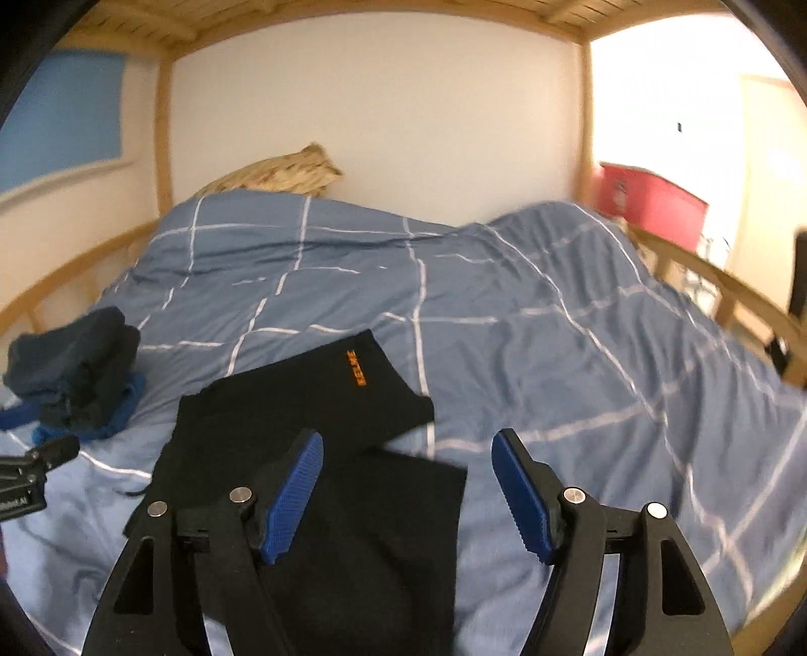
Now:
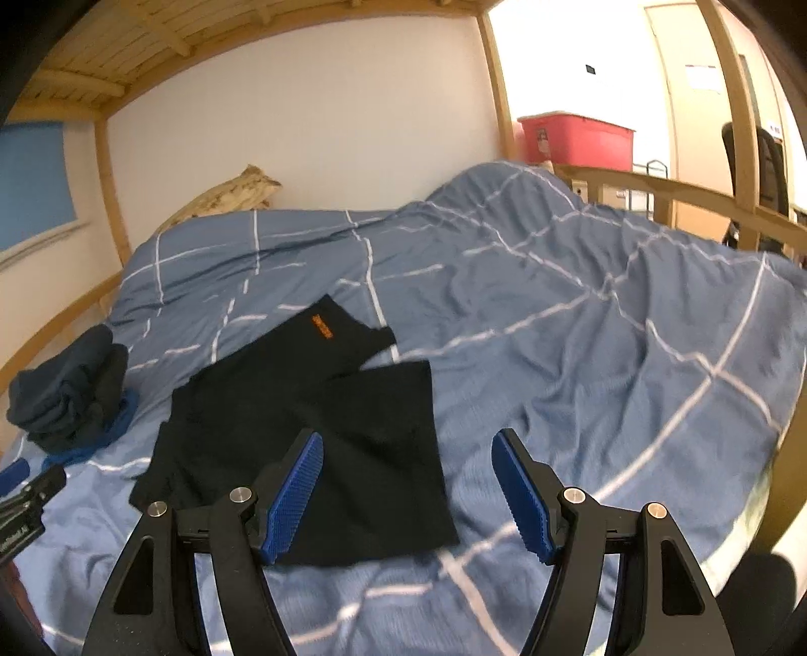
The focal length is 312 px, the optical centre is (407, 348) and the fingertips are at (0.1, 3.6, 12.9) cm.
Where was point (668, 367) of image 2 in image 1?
[690, 529]
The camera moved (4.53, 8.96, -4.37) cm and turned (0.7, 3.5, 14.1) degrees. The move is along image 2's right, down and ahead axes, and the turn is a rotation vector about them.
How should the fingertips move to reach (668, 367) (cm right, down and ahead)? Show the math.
Same point in image 1: (690, 529)
Lens distortion: too large to triangulate
Depth ≈ 22.2 cm
Right of the camera ≈ 25.3 cm
Down from the camera ≈ 1.8 cm
Offset = (right, down, depth) - fingertips = (25.3, 1.8, 22.2) - (0.1, 3.6, 12.9) = (25.2, -1.8, 9.3) cm
Would the fingertips close on that exact spot? no
